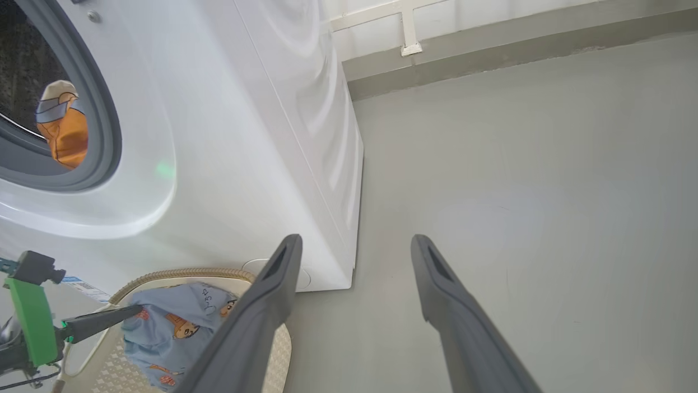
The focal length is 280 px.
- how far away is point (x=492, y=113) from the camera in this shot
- ~25.9 inches
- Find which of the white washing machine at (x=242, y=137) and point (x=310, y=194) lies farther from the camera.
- Point (x=310, y=194)
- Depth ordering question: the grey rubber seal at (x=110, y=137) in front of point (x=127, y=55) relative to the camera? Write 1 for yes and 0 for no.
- 0
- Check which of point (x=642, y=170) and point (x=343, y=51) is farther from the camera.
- Point (x=343, y=51)
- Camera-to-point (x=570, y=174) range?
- ~18.4 inches
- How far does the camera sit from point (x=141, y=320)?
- ~14.3 inches
